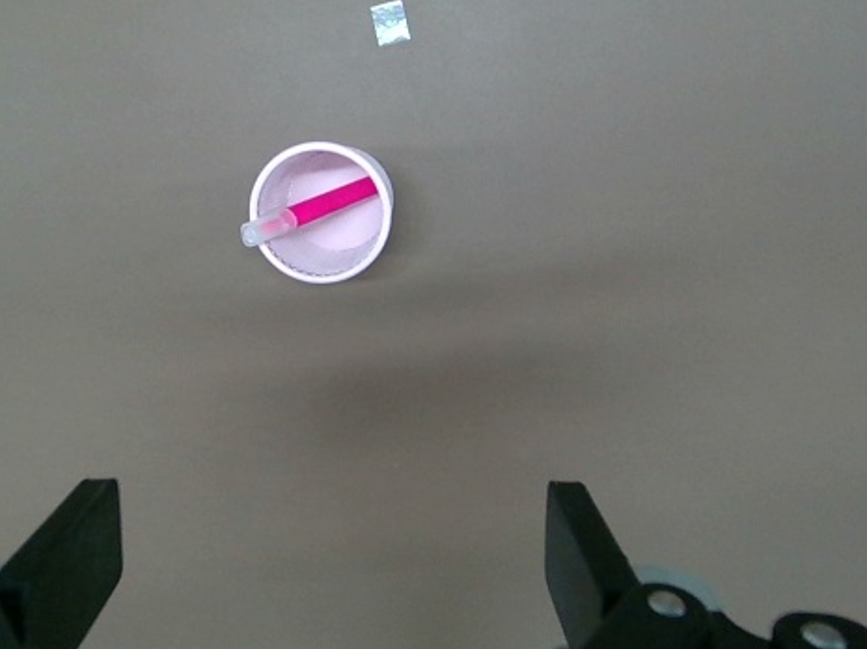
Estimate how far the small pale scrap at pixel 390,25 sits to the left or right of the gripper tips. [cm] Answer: Looks like 1.6 centimetres to the right.
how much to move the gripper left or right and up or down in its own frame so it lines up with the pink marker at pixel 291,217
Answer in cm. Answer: Move 5.5 centimetres to the left and 3.6 centimetres up.
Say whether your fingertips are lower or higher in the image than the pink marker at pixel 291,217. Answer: The fingertips are lower in the image.
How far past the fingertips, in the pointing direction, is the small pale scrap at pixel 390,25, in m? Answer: Roughly 0.377 metres ahead of the tips.
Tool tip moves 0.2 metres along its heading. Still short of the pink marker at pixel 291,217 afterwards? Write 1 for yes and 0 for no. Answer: 1
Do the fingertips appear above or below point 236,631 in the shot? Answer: In the shot, the fingertips are above point 236,631.
